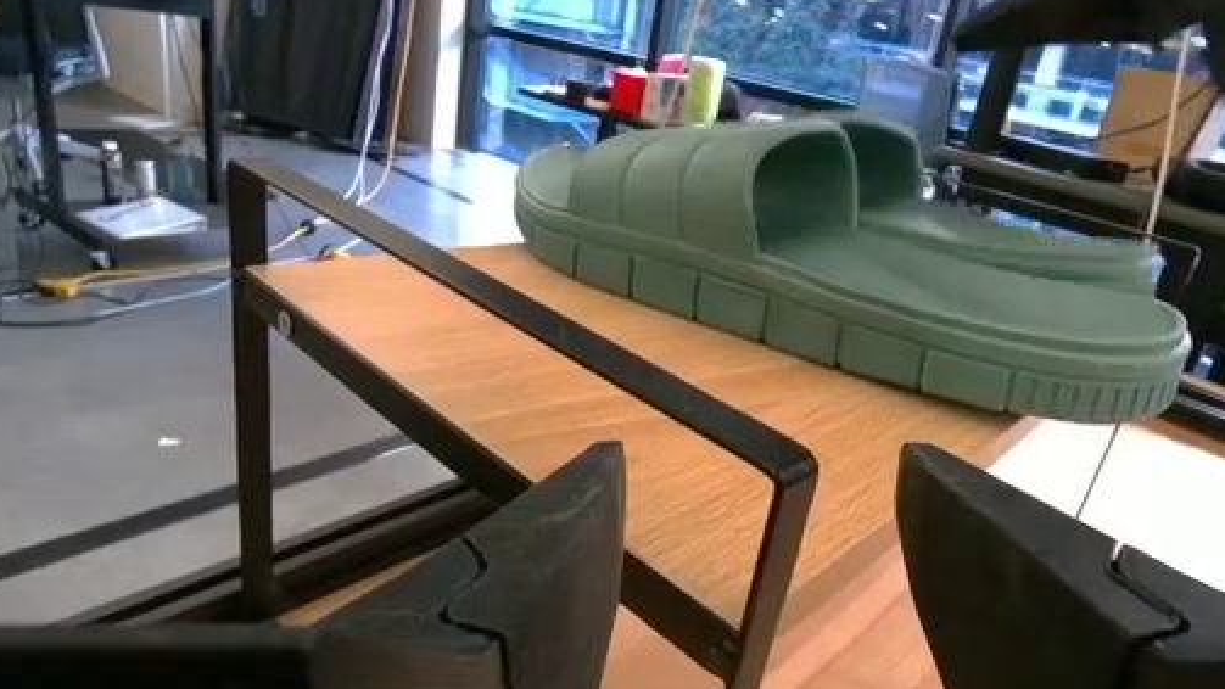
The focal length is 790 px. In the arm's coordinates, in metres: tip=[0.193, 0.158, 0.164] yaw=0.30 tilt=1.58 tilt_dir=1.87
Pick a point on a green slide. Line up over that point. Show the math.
Green slide: pixel (697, 220)
Where the gripper would land: (764, 478)
Gap right in the picture ~ -0.010 m
Gap up in the picture ~ 0.134 m
Picture right, in the arm's axes = (cos(yaw), sin(yaw)) = (cos(0.30), sin(0.30)) = (0.955, 0.296)
Picture up, in the arm's axes = (-sin(yaw), cos(yaw)) = (-0.296, 0.955)
Move = gap right * picture right + gap up * picture up = -0.010 * (0.955, 0.296) + 0.134 * (-0.296, 0.955) = (-0.049, 0.125) m
Target = tip + move = (0.193, 0.158) + (-0.049, 0.125) = (0.144, 0.283) m
Length of the move = sqrt((-0.049)**2 + 0.125**2) = 0.134 m
Lined up already (within 0.02 m)? 0.134 >= 0.02, so no
